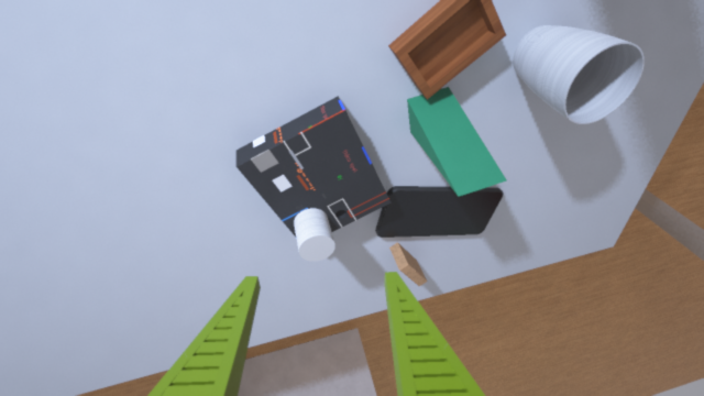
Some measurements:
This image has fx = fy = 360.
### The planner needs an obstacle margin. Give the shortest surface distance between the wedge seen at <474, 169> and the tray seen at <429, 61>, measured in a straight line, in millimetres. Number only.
4

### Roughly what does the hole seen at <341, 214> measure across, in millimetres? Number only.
12

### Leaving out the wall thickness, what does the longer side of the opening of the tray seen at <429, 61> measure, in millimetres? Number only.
65

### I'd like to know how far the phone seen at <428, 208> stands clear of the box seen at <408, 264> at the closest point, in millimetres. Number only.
14

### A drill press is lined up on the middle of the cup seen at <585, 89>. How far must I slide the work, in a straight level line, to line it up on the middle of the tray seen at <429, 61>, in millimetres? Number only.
98

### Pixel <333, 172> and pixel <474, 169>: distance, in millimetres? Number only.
122

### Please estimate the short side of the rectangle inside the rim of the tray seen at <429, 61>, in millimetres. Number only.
39

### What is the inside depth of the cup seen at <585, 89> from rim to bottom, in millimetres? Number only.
77

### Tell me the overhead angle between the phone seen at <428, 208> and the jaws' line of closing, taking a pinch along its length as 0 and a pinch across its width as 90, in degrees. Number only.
12

